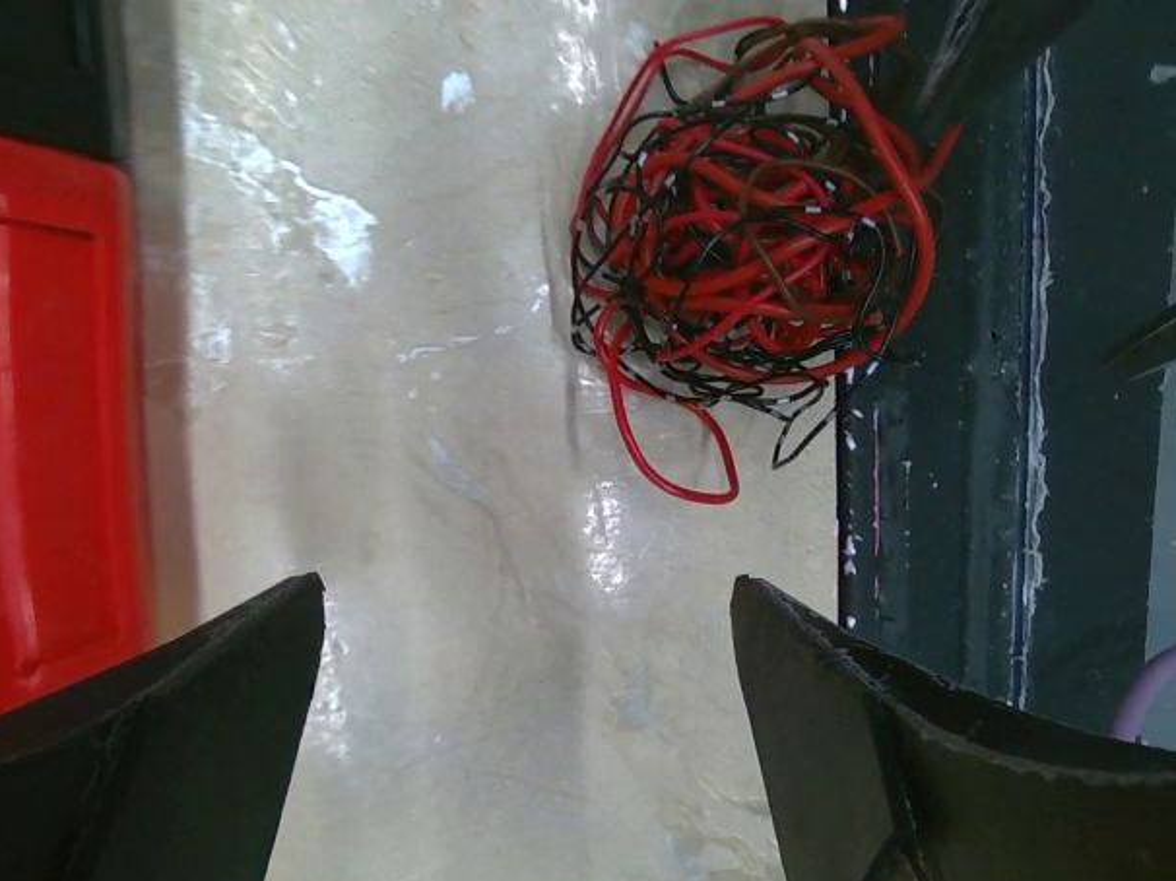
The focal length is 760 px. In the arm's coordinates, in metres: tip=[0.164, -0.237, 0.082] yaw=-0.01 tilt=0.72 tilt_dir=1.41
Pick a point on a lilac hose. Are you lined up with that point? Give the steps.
Lilac hose: at (1134, 709)
Spot straight below the gripper: (502, 523)
Offset right in the picture ≈ 0.199 m
Offset up in the picture ≈ -0.061 m
Picture right, in the arm's axes = (cos(yaw), sin(yaw)) = (cos(-0.01), sin(-0.01)) = (1.000, -0.010)
Picture up, in the arm's axes = (-sin(yaw), cos(yaw)) = (0.010, 1.000)
Move = offset right · picture right + offset up · picture up = 0.199 · (1.000, -0.010) + (-0.061) · (0.010, 1.000) = (0.198, -0.063) m
Target = tip + move = (0.164, -0.237) + (0.198, -0.063) = (0.362, -0.300) m
Length of the move = √(0.198² + (-0.063)²) = 0.208 m
Lined up (within 0.02 m)? 0.208 ≥ 0.02, so no
